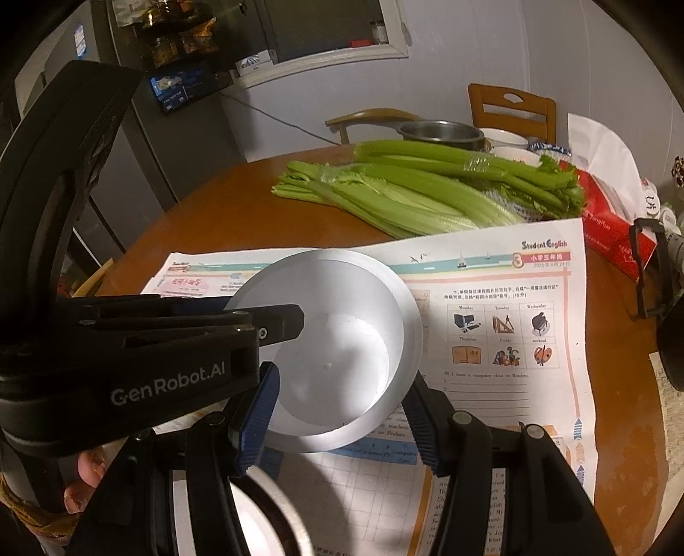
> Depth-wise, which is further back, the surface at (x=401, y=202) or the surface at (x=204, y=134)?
The surface at (x=204, y=134).
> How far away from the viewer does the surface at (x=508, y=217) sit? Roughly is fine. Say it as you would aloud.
Nineteen centimetres.
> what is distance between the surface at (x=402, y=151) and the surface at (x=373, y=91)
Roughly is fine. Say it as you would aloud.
Ninety-two centimetres.
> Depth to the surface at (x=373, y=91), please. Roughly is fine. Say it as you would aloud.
Ninety-two centimetres.
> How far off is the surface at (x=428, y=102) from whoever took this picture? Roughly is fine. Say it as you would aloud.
Ninety-two centimetres.
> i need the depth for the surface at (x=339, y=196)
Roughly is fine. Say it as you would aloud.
Thirty-two centimetres.
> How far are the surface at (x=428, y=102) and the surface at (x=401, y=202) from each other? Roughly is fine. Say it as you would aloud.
One hundred ten centimetres.
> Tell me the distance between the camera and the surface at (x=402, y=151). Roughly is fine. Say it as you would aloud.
Thirty-five centimetres.
